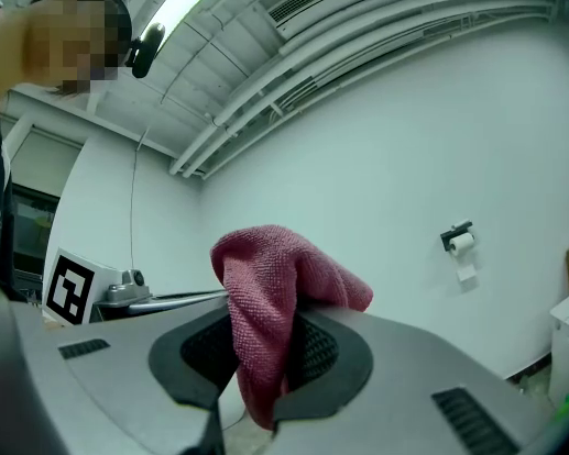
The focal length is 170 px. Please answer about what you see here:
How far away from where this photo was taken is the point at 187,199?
6.201 feet

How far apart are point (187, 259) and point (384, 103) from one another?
240.1cm

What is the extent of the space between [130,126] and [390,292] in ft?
9.091

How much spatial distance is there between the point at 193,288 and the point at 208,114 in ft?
5.957

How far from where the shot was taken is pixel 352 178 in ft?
3.594

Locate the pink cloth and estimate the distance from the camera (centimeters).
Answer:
[265, 308], 7.8 centimeters

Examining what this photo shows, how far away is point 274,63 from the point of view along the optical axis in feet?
3.461

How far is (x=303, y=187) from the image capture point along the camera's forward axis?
1293 millimetres

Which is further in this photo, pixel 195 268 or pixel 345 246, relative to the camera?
pixel 195 268

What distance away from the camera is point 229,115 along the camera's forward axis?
126.4 centimetres

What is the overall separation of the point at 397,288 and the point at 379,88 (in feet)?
4.923

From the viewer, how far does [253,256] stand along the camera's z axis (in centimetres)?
9.4

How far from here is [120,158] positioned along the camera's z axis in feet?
3.946

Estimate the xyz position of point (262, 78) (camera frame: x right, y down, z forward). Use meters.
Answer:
(-0.147, -1.190, 1.020)

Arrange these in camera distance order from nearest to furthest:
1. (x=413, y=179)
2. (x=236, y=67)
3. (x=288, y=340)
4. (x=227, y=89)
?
1. (x=288, y=340)
2. (x=413, y=179)
3. (x=236, y=67)
4. (x=227, y=89)

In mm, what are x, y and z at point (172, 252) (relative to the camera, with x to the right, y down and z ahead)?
(-1195, 289, 1545)

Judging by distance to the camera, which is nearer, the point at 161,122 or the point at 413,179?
the point at 413,179

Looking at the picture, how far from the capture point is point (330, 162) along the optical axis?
120.1 centimetres
